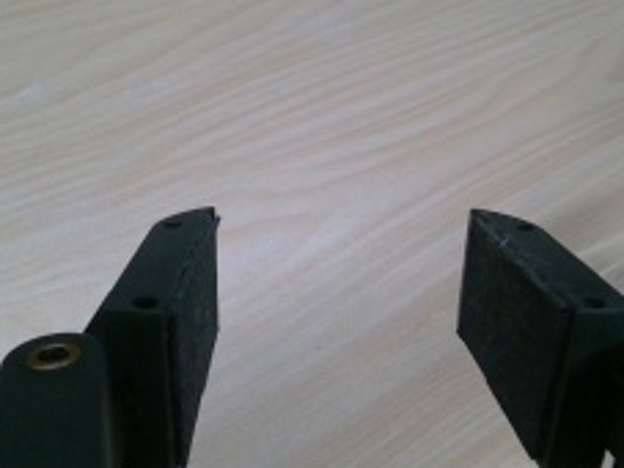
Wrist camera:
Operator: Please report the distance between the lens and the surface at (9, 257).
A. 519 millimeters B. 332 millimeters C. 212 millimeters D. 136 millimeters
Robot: C
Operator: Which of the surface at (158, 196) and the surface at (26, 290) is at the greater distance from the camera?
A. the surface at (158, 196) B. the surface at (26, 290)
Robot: A
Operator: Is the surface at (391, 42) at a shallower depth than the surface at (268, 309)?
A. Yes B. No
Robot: B
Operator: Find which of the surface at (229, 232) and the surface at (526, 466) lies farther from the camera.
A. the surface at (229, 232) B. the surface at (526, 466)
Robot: A
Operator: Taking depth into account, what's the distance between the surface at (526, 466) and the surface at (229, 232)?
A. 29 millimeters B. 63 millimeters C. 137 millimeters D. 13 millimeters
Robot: C
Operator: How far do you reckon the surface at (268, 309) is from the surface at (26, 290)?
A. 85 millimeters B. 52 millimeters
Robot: A
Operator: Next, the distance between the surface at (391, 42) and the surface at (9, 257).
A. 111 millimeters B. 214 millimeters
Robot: B
